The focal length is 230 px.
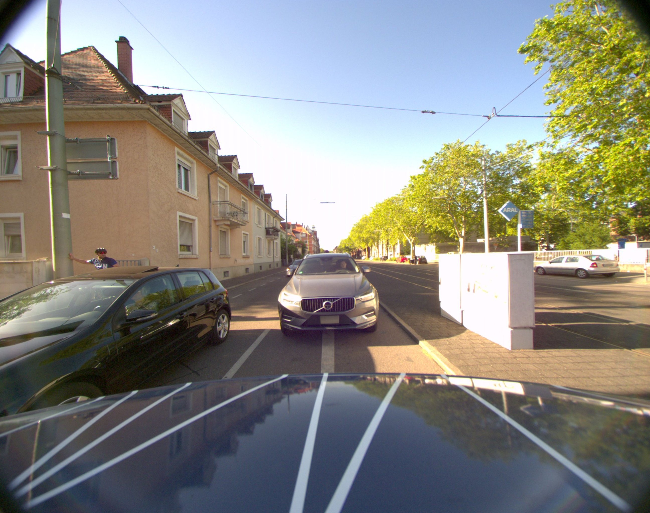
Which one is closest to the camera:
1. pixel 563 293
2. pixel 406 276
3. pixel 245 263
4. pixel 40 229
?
pixel 563 293

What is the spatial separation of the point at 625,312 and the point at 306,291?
789 centimetres

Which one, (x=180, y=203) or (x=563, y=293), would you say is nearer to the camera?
(x=563, y=293)

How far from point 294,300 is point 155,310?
6.55 feet

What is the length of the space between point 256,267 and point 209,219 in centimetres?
949

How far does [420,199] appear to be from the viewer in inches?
1100

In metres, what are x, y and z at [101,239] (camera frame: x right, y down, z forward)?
(-9.09, -0.80, 9.21)

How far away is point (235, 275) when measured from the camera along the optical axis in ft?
58.0

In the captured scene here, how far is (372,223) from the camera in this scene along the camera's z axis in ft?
196

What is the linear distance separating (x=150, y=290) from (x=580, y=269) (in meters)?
21.0

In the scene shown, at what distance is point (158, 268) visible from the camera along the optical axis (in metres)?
9.75

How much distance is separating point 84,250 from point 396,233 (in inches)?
1839

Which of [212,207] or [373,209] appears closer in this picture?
[212,207]

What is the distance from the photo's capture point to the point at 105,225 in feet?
30.2

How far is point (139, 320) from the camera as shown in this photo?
2977mm

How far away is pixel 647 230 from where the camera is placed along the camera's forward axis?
3945 cm

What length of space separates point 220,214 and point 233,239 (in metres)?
2.37

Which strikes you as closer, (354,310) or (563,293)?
(354,310)

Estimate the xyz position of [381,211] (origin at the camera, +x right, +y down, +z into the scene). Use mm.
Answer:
(12093, -10412, 49649)

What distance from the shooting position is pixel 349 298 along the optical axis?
3.88 metres

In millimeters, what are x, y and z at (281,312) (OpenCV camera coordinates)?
(-788, 950, 4044)

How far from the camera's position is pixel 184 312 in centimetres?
330

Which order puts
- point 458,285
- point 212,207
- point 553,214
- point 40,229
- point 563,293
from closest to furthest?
point 458,285
point 563,293
point 40,229
point 212,207
point 553,214
